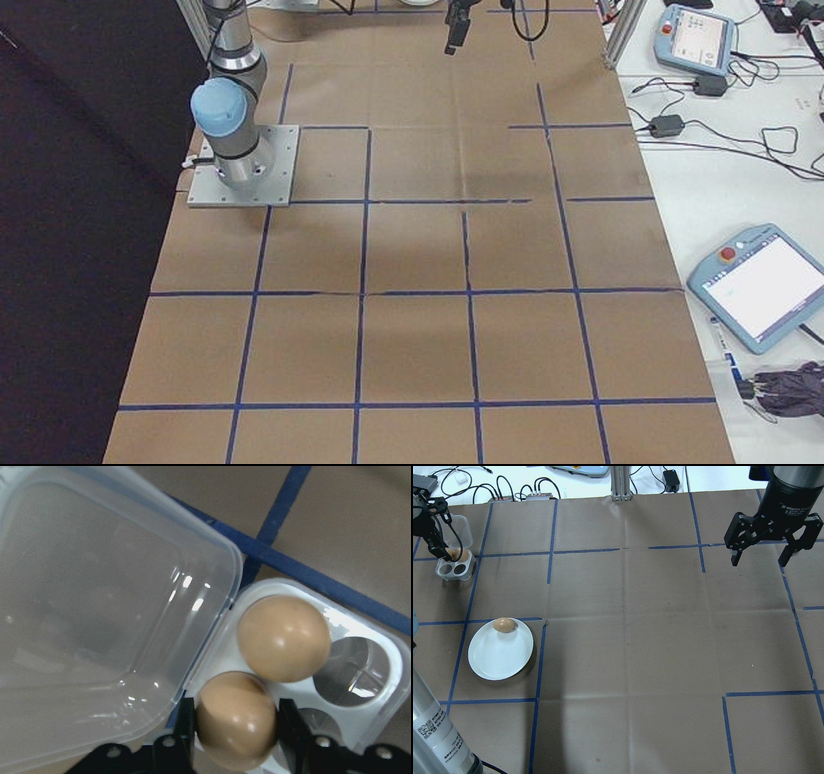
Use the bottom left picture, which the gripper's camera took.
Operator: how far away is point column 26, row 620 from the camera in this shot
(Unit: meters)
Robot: 0.178 m.
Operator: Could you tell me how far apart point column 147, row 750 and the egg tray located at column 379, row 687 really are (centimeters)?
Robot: 12.6 cm.
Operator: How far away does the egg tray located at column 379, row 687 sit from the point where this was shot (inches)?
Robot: 6.3 in.
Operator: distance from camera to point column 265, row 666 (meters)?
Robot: 0.130 m.
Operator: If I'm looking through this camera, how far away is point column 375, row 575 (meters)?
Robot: 0.173 m.
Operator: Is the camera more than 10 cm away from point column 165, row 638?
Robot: Yep.
